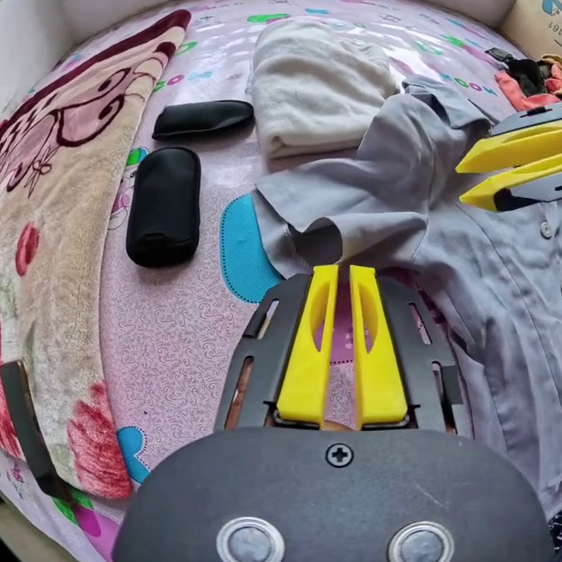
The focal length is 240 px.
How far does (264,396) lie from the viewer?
0.068 metres

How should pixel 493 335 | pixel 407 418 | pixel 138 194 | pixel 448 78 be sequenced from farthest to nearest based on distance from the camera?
pixel 448 78
pixel 138 194
pixel 493 335
pixel 407 418

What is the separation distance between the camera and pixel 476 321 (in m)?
0.175

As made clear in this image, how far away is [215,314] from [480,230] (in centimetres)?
29.1

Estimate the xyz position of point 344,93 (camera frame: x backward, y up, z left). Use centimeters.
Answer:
(-25.8, 25.4, -7.4)

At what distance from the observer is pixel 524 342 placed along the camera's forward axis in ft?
0.556

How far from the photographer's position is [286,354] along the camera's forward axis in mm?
80

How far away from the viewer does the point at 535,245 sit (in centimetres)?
19.4

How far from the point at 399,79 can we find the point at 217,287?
479 mm

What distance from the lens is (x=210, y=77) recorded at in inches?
13.41

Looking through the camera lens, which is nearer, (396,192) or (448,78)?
(396,192)

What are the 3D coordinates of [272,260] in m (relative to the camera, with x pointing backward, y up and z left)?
(-0.228, 0.020, 0.009)

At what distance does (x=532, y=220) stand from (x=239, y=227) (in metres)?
0.386

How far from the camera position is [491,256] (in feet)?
0.625

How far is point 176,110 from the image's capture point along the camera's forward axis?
274 mm

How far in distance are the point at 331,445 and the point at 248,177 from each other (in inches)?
10.59

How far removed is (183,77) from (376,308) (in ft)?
1.744

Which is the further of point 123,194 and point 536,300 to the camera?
point 123,194

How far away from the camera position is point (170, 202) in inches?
9.08

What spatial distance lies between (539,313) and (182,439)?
418 mm

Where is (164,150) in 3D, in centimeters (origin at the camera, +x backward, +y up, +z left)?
(-25.0, 15.1, 14.5)

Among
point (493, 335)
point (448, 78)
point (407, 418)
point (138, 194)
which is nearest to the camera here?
point (407, 418)

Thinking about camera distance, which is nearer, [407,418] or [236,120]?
[407,418]
